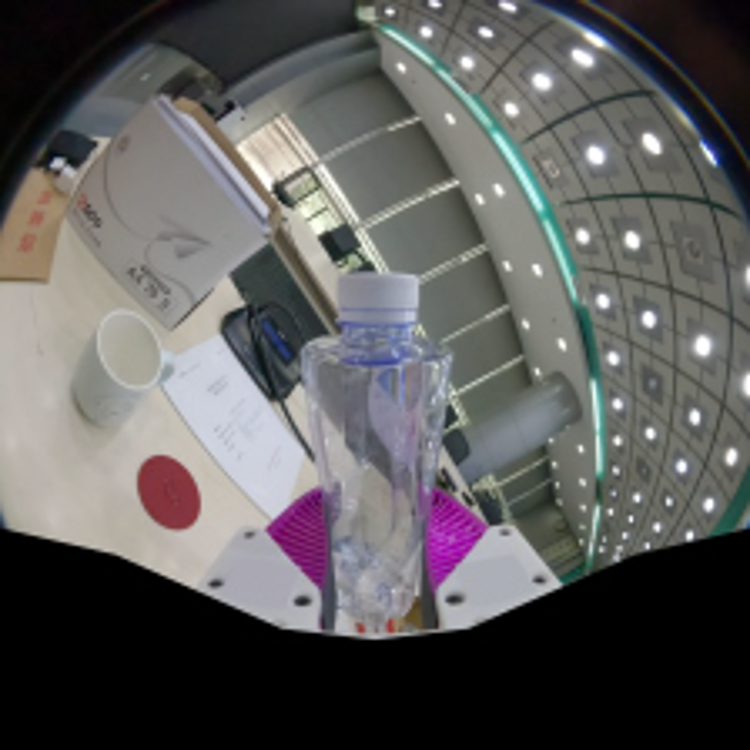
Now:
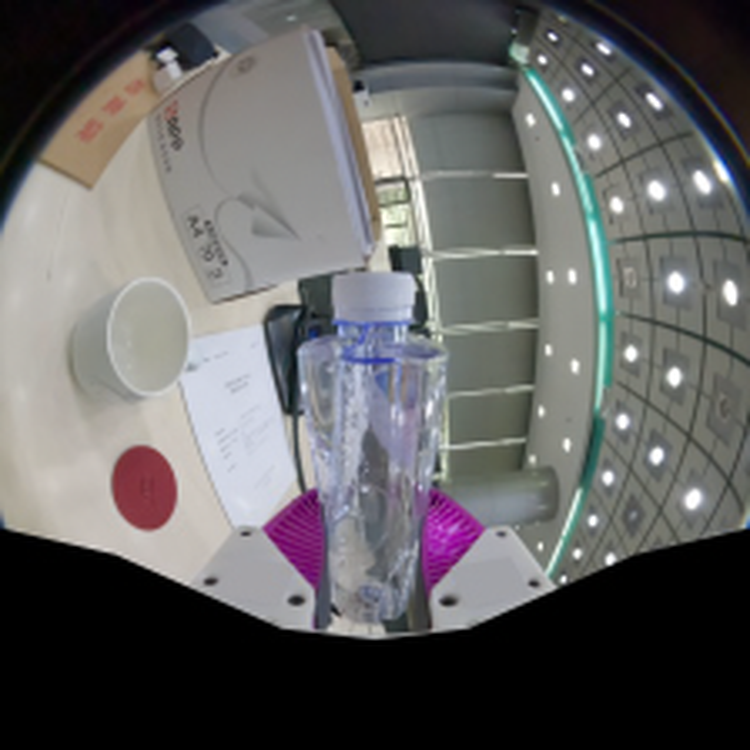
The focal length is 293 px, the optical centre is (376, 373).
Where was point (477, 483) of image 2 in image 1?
[495, 414]
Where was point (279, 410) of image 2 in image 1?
[264, 398]
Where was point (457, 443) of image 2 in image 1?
[462, 386]
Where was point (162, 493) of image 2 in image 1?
[185, 493]
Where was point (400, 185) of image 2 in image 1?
[306, 176]
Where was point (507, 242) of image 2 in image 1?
[427, 184]
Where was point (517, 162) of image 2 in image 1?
[405, 109]
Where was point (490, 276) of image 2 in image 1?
[424, 221]
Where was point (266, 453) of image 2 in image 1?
[266, 438]
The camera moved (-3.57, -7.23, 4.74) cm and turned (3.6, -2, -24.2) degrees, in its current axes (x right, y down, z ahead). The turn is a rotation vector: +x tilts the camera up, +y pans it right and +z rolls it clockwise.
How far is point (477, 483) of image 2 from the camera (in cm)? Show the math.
Same point in image 1: (495, 414)
Lens distortion: too large to triangulate
Depth ≈ 424.8 cm
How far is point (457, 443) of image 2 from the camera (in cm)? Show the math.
Same point in image 1: (462, 386)
Lens distortion: small
Corrected for the turn = (462, 386) rotated by (-3.6, 2, 24.2) degrees = (457, 441)
Shift in y = 441 - 443 = -2 px, too small to triangulate
Depth ≈ 625.8 cm
